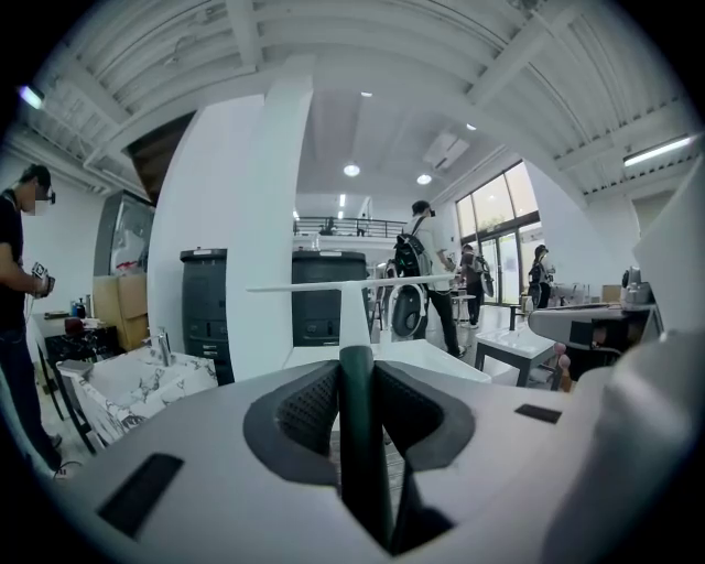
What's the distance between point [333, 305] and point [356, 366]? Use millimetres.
922 mm
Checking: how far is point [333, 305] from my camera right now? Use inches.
39.6 in
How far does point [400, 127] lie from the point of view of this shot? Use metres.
3.558 m
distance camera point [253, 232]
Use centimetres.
56.1 cm
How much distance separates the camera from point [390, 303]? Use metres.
0.752 m
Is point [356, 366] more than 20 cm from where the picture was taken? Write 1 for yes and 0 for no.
0
